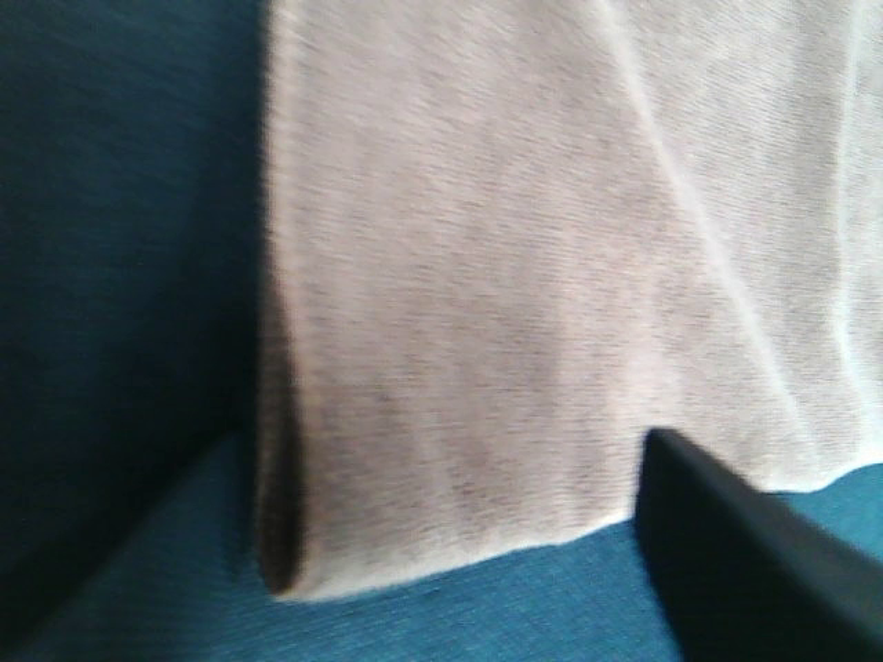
The towel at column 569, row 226 is positioned to the gripper's right.
The camera sees the towel at a depth of 6 inches.
The gripper, to aim squarely at the towel, must move in the image up.
